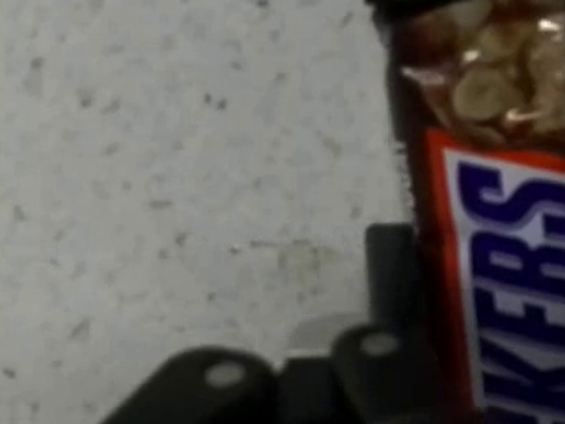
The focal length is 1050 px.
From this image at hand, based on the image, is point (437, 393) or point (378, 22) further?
point (378, 22)

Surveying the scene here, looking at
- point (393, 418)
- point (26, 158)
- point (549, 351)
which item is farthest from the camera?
point (26, 158)

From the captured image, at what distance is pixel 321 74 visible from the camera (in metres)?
0.174

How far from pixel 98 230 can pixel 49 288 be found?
14 mm

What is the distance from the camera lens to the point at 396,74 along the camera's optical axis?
16.2 centimetres

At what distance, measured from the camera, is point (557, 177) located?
15.5cm

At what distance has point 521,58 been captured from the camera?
0.510 feet

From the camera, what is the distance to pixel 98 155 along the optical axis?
179 millimetres

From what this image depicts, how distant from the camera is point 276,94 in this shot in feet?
0.574

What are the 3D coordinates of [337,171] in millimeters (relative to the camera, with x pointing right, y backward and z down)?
(9, -176, -7)

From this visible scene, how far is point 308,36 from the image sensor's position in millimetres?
173

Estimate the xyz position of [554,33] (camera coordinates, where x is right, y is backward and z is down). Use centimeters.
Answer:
(4.0, -15.4, -2.7)

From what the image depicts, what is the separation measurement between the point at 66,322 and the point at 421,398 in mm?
88

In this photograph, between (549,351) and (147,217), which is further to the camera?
(147,217)

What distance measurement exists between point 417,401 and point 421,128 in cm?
5.6

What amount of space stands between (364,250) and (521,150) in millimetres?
35

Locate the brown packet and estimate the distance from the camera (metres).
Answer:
[503,74], 0.156 metres

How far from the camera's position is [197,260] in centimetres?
18.2
